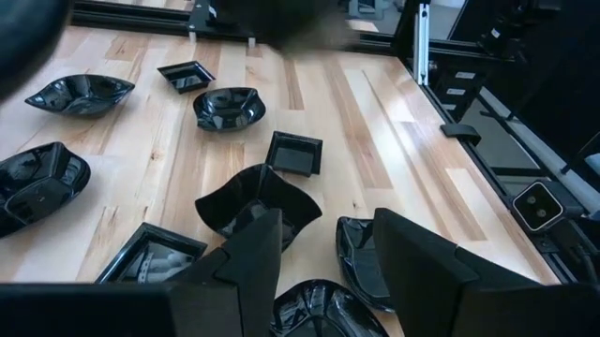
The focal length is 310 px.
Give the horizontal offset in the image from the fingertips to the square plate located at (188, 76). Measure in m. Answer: 0.177 meters to the left, approximately.
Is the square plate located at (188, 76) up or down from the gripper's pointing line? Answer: For pointing at the square plate located at (188, 76), the required vertical shift in the gripper's own frame is up.
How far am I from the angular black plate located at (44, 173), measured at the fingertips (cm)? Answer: The fingertips are 29.3 centimeters from the angular black plate located at (44, 173).
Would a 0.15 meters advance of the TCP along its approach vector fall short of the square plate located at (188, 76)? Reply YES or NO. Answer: YES
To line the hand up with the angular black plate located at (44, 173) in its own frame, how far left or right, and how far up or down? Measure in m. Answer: To line the gripper up with the angular black plate located at (44, 173) in its own frame, it should move 0.244 meters to the left and 0.039 meters down.
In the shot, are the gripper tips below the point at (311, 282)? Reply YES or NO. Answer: NO.
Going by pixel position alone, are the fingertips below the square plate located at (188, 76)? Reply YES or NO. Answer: YES.
